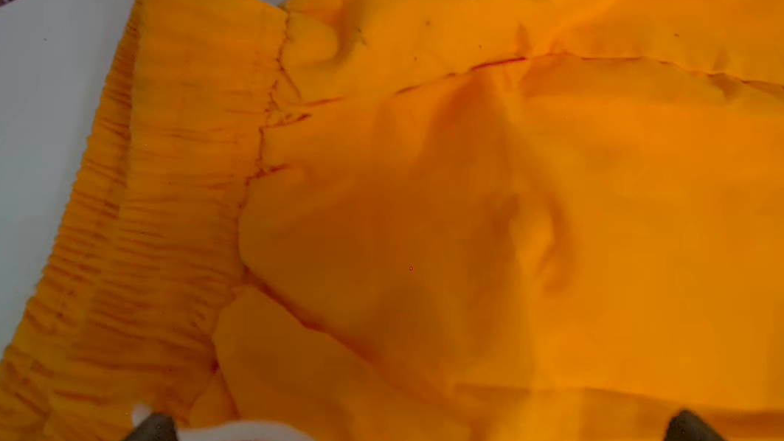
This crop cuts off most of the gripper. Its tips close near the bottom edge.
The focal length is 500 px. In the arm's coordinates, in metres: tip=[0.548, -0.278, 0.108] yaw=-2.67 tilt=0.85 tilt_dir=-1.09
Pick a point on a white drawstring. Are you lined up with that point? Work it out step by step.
White drawstring: pixel (245, 431)
Going straight down, the gripper lands at: (412, 410)
Error right in the picture ≈ -0.049 m
Error up in the picture ≈ -0.004 m
Picture right, in the arm's axes = (cos(yaw), sin(yaw)) = (cos(-2.67), sin(-2.67)) = (-0.891, -0.454)
Picture up, in the arm's axes = (-sin(yaw), cos(yaw)) = (0.454, -0.891)
Move = error right · picture right + error up · picture up = -0.049 · (-0.891, -0.454) + (-0.004) · (0.454, -0.891) = (0.042, 0.026) m
Goal = tip + move = (0.548, -0.278) + (0.042, 0.026) = (0.590, -0.252) m
Length of the move = √(0.042² + 0.026²) = 0.049 m
Lined up (within 0.02 m)? 0.049 ≥ 0.02, so no
